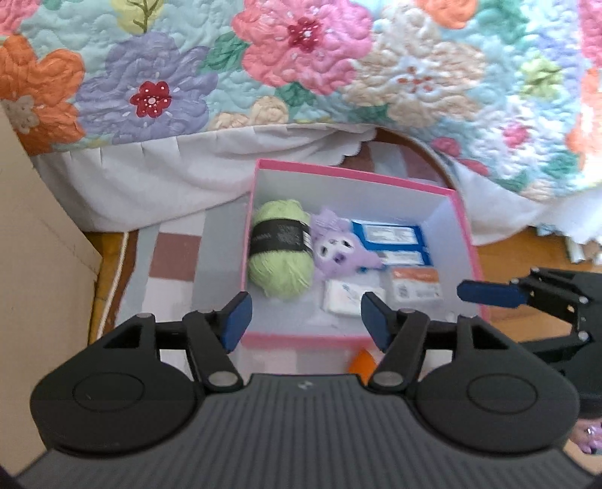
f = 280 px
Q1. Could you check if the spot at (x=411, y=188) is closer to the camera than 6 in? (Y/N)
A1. N

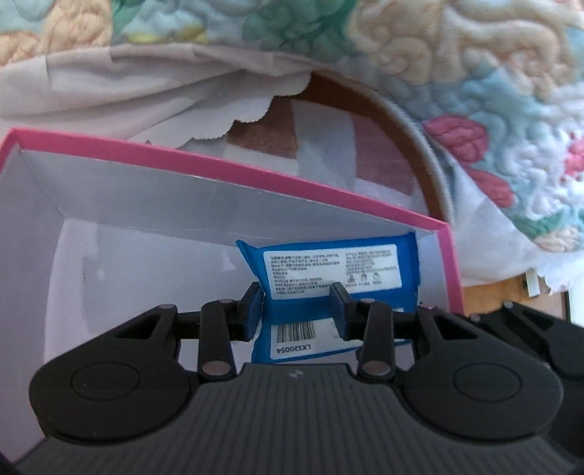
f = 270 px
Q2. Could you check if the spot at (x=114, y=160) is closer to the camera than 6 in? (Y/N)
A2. Y

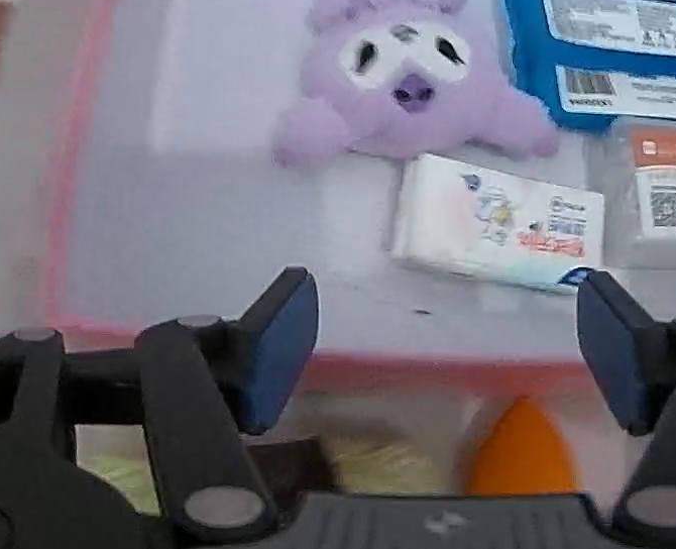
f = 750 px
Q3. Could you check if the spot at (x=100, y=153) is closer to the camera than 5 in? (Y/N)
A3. N

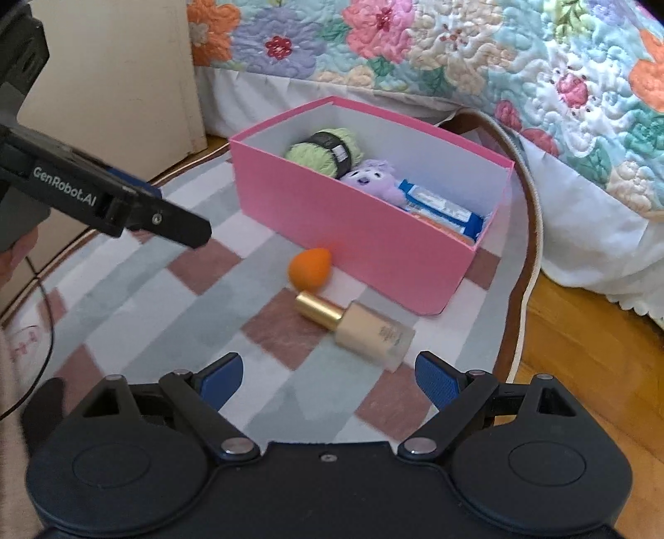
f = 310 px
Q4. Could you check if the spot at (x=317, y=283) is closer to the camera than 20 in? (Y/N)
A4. Y

